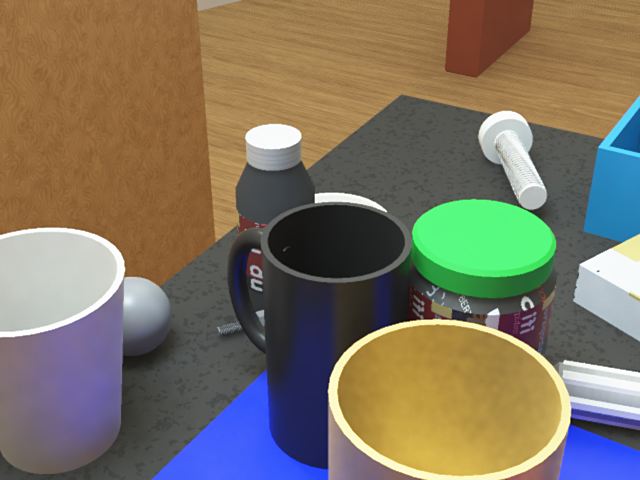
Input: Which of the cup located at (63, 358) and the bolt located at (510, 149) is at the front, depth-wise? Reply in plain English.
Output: Of the cup located at (63, 358) and the bolt located at (510, 149), the lower depth value goes to the cup.
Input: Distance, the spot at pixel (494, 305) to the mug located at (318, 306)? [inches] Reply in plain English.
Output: Straight-line distance, the spot at pixel (494, 305) to the mug located at (318, 306): 3.1 in.
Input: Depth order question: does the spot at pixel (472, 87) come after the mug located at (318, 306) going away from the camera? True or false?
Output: true
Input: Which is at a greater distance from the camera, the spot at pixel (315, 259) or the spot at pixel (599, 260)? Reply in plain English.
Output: Of the spot at pixel (315, 259) and the spot at pixel (599, 260), the more remote from the camera is the spot at pixel (599, 260).
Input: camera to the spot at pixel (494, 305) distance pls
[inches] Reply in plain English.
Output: Judging by eye, the spot at pixel (494, 305) is 15.5 in from the camera.
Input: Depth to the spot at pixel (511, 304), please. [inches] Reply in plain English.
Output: The depth of the spot at pixel (511, 304) is 15.5 in.
